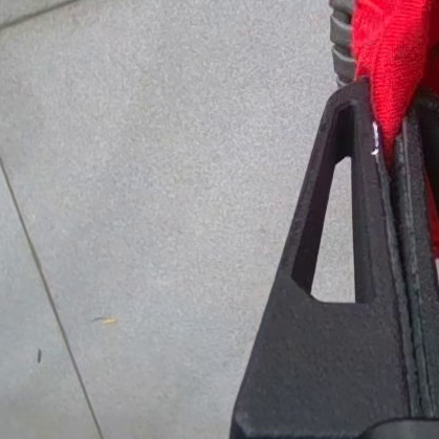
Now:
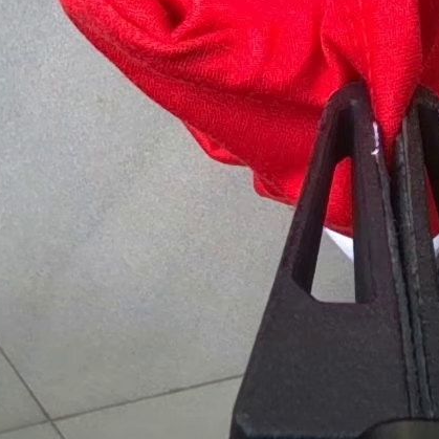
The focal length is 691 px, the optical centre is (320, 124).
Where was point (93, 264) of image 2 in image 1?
[222, 396]
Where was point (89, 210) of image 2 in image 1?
[229, 338]
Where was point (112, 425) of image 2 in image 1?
out of view
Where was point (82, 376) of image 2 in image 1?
out of view
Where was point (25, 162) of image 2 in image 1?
[177, 280]
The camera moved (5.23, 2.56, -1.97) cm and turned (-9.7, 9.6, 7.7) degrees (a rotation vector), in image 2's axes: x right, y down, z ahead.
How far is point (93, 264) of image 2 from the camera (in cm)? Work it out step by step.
In image 1: (222, 396)
Lens distortion: small
Corrected for the turn = (222, 396) rotated by (9.7, -9.6, -7.7) degrees = (138, 293)
Parallax in x = 138 − 93 = 45 px
Pixels from centre = 138 − 320 = -182 px
Depth = (focal length × move right − pixels from centre × move ahead) ÷ parallax = (691 × 5.23 − (-182) × (-1.97)) ÷ 45 = (3613.93 − 358.54) ÷ 45 = 3255.39 ÷ 45 = 72.3 cm
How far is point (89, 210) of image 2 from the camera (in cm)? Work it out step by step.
In image 1: (229, 338)
Lens distortion: small
Corrected for the turn = (229, 338) rotated by (9.7, -9.6, -7.7) degrees = (136, 238)
Parallax in x = 136 − 89 = 47 px
Pixels from centre = 136 − 320 = -184 px
Depth = (focal length × move right − pixels from centre × move ahead) ÷ parallax = (691 × 5.23 − (-184) × (-1.97)) ÷ 47 = (3613.93 − 362.48) ÷ 47 = 3251.45 ÷ 47 = 69.2 cm
